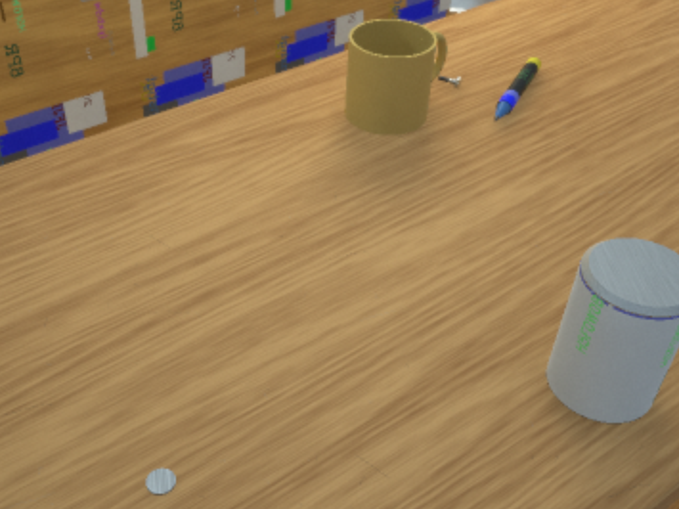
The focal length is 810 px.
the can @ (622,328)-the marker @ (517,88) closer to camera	The can.
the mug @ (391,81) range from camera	31.6 inches.
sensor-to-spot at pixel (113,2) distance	43.6 inches.
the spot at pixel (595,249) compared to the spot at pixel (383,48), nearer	The spot at pixel (595,249).
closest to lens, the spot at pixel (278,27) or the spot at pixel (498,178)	The spot at pixel (498,178).
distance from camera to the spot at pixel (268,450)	21.1 inches.
